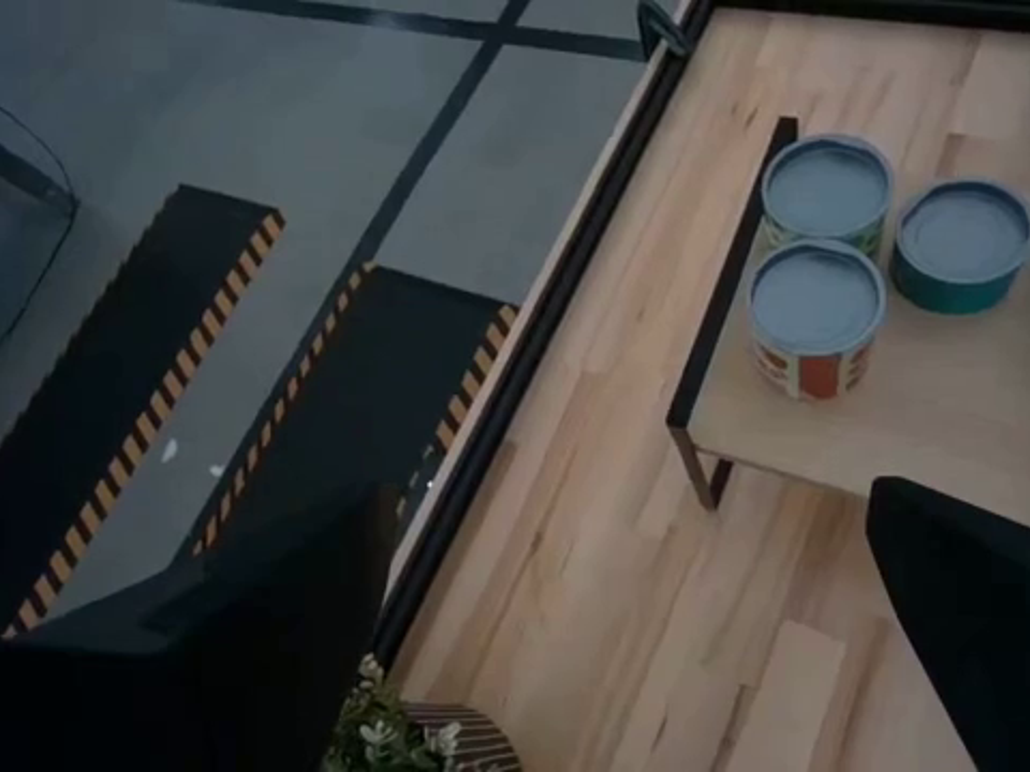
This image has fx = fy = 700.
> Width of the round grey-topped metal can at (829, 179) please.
Approximately 0.065 m.
